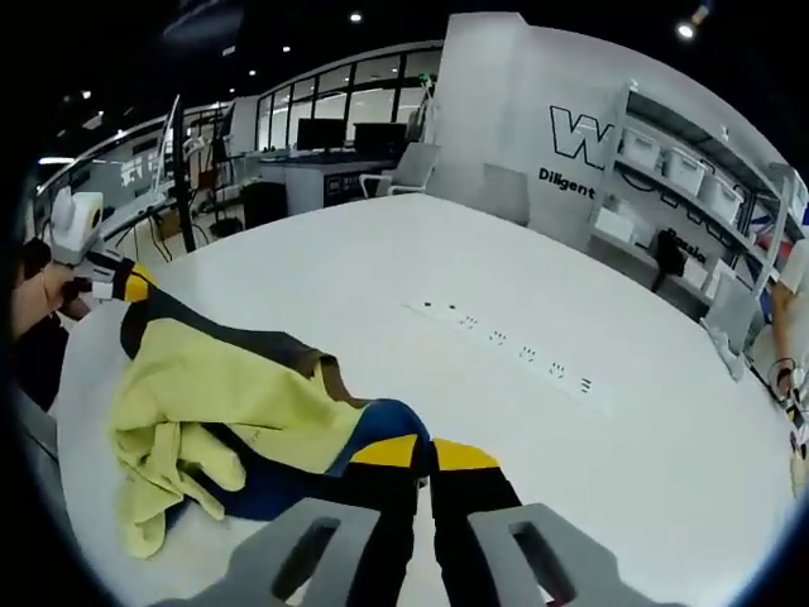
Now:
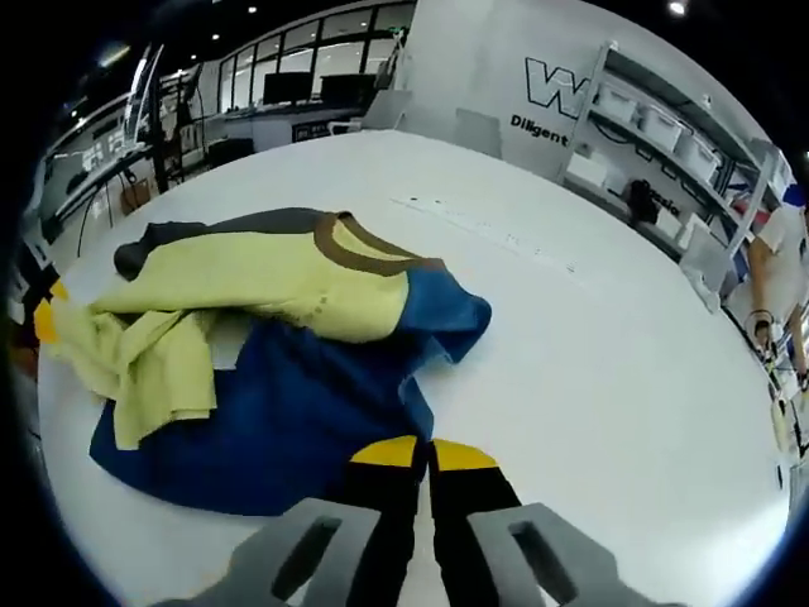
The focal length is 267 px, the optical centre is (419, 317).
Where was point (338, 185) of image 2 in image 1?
[351, 278]
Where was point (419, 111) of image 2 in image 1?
[447, 168]
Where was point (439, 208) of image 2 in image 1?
[453, 313]
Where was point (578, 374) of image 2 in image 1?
[564, 515]
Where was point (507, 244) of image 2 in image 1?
[520, 360]
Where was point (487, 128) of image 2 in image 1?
[515, 184]
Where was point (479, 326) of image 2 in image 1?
hidden
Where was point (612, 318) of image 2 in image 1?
[620, 437]
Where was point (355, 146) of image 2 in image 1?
[379, 218]
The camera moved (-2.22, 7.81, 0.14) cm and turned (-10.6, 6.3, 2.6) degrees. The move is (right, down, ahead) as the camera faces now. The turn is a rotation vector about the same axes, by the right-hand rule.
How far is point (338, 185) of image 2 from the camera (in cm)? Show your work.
Same point in image 1: (351, 278)
Lens distortion: too large to triangulate
Depth by eye ≈ 35.0 cm
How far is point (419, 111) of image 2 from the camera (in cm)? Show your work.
Same point in image 1: (447, 168)
Lens distortion: too large to triangulate
Depth by eye ≈ 187.9 cm
